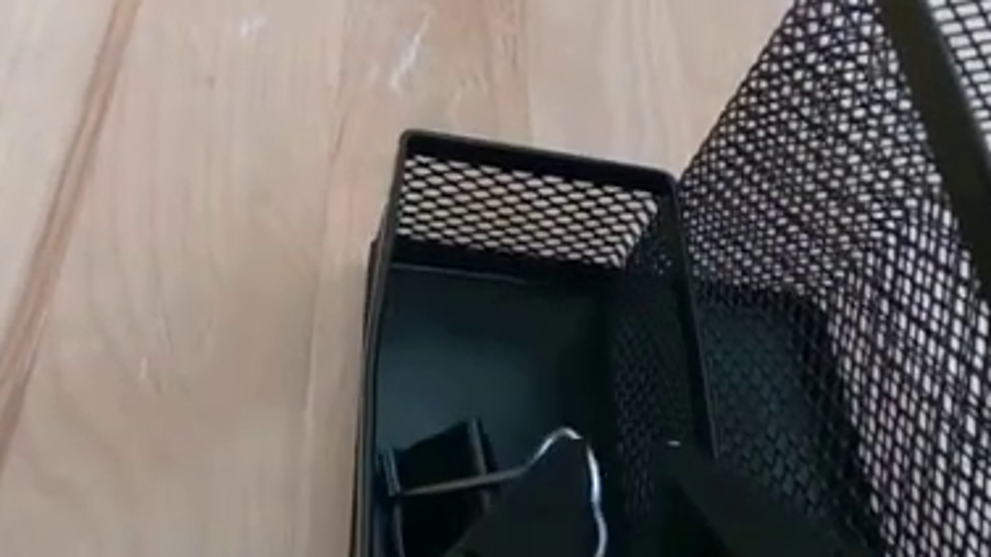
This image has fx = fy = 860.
Q1. Does the hand show up to the right of the organizer @ (979, 298) in the frame?
A1. no

Q2. To avoid the organizer @ (979, 298), does the gripper need to move down or up in the image?
A2. down

